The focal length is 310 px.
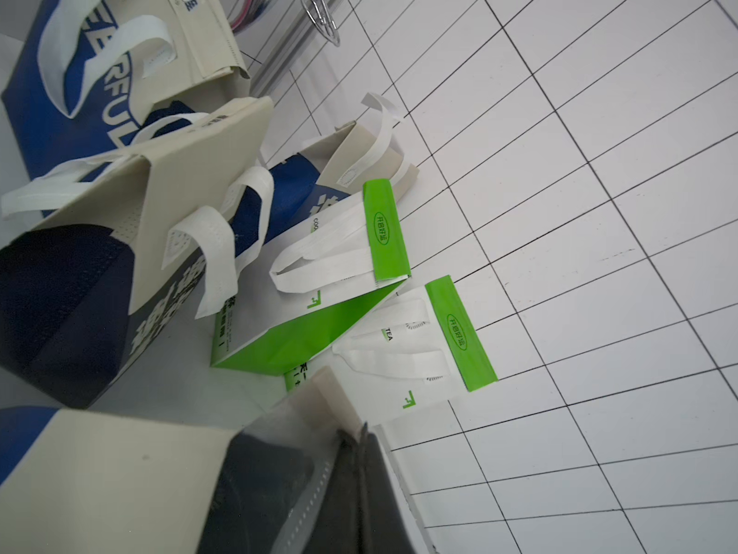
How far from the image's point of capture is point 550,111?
42.5 cm

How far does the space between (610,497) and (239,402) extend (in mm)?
503

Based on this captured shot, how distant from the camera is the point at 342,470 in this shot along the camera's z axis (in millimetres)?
76

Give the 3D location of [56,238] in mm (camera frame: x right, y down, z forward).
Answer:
(-175, -20, 167)

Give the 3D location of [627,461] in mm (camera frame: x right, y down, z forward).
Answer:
(335, 223, 413)

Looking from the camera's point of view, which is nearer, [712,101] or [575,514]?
[712,101]

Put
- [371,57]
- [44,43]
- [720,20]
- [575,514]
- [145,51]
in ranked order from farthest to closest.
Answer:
1. [371,57]
2. [575,514]
3. [720,20]
4. [44,43]
5. [145,51]

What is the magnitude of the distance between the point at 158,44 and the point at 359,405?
0.367 m

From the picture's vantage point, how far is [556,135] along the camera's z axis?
1.390 feet

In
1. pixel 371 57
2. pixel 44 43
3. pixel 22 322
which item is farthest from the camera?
pixel 371 57

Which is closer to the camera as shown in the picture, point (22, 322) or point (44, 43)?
point (22, 322)

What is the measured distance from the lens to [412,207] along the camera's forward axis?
1.733 feet

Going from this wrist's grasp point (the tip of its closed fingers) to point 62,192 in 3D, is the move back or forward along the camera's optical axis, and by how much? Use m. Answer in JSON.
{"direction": "forward", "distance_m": 0.060}

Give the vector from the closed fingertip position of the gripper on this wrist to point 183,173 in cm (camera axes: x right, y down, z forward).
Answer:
(-8.3, -9.5, 4.4)

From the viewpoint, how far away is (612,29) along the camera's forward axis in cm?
38.9

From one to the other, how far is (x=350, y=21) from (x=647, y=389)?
69.7 cm

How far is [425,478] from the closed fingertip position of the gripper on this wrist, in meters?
0.549

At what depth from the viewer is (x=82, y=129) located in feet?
0.799

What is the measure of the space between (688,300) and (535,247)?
0.168 metres

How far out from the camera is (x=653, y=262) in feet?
1.268

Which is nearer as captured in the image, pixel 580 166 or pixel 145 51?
pixel 145 51

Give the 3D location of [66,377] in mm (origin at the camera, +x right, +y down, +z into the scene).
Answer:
(-235, 73, 230)

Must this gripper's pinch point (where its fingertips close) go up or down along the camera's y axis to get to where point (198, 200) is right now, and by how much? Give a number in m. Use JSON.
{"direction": "up", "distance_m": 0.089}

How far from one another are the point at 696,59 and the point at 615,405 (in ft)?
1.272

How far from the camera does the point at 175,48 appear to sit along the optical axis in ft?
0.739

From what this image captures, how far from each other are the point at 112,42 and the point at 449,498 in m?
0.687

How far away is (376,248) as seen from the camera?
0.292 metres
